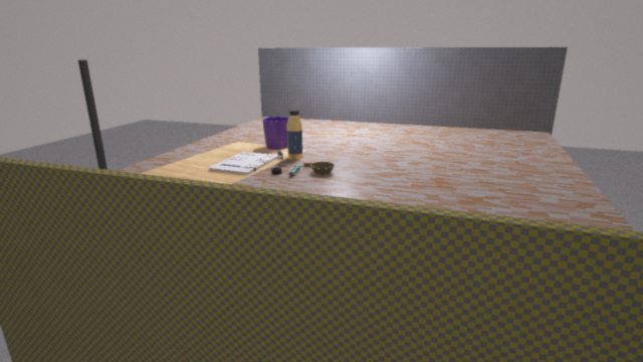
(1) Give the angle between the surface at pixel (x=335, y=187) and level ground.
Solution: 0 degrees
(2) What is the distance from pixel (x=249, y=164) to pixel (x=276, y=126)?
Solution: 21.3 centimeters
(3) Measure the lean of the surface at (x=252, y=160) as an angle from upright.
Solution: 90 degrees
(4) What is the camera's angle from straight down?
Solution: 71 degrees
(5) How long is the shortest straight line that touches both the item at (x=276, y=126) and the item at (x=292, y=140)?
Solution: 8.0 centimeters
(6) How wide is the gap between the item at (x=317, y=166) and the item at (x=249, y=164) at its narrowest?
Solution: 14.5 centimeters
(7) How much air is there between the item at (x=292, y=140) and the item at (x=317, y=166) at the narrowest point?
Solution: 11.9 centimeters
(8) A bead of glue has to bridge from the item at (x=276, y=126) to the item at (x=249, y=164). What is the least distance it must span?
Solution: 8.5 centimeters
